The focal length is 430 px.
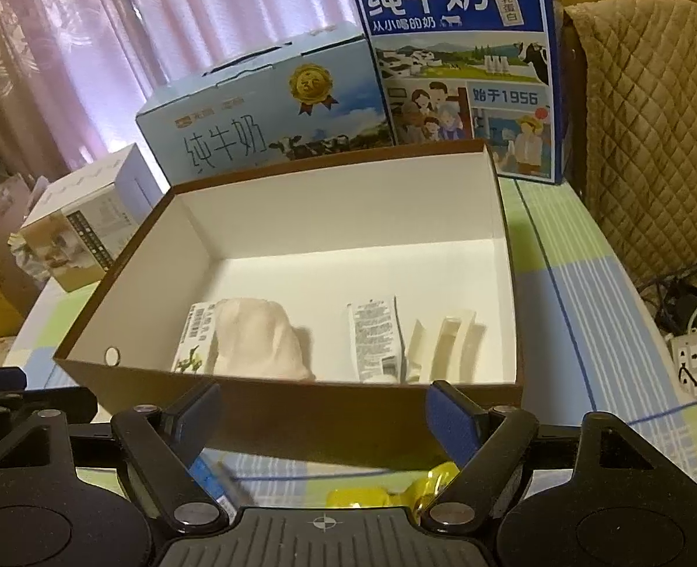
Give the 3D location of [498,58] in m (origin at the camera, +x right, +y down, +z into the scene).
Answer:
(0.161, -0.236, 0.399)

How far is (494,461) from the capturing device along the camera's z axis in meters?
0.073

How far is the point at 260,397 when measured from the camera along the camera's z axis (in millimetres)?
245

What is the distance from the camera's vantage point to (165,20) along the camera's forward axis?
3.718 ft

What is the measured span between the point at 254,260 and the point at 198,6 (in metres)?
1.113

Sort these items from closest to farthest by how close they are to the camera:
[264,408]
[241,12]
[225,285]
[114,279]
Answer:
[264,408], [114,279], [225,285], [241,12]

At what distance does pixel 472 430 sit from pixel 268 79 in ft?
1.409

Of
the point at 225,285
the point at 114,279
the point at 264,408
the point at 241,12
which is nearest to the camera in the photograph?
the point at 264,408

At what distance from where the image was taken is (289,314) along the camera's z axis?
43.2 centimetres

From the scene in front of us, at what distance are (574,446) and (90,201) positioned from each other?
579 mm

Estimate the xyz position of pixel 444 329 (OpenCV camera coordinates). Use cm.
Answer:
(7.6, 3.6, 33.9)

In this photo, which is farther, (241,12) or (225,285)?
(241,12)

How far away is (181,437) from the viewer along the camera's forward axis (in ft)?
0.311

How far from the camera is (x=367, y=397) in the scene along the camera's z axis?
0.221 metres

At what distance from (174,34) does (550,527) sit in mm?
1525

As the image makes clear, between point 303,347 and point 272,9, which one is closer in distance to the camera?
point 303,347

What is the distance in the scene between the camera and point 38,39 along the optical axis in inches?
43.26

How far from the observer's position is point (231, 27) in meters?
1.195

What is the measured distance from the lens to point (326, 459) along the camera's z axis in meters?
0.301

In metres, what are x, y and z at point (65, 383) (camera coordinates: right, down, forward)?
(-0.340, 0.122, 0.437)

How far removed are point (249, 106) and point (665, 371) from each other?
18.84 inches

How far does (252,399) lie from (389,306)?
18.4 centimetres
